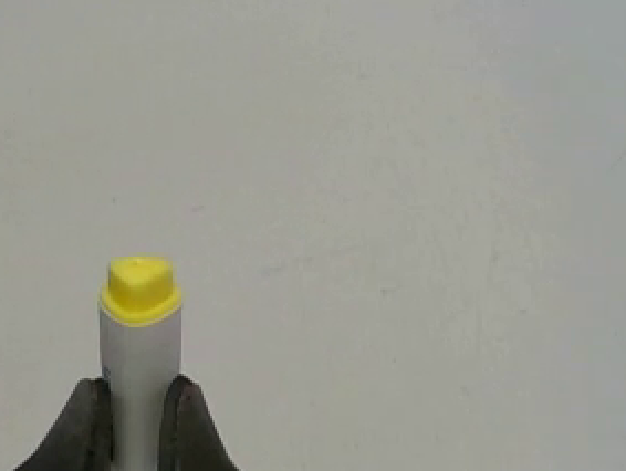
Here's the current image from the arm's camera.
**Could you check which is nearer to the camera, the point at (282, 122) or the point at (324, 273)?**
Between the point at (282, 122) and the point at (324, 273), the one more in the foreground is the point at (324, 273).

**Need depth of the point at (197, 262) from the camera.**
Measured from the camera, the point at (197, 262) is 473 mm away.

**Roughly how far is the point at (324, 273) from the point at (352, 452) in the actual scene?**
The vector from the point at (324, 273) to the point at (352, 452) has a length of 106 mm.

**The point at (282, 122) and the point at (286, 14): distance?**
The estimated distance from the point at (286, 14) to the point at (282, 122) is 112 mm.

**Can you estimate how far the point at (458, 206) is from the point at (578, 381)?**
The point at (458, 206) lies at a distance from the point at (578, 381) of about 120 mm.

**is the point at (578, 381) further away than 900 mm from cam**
no

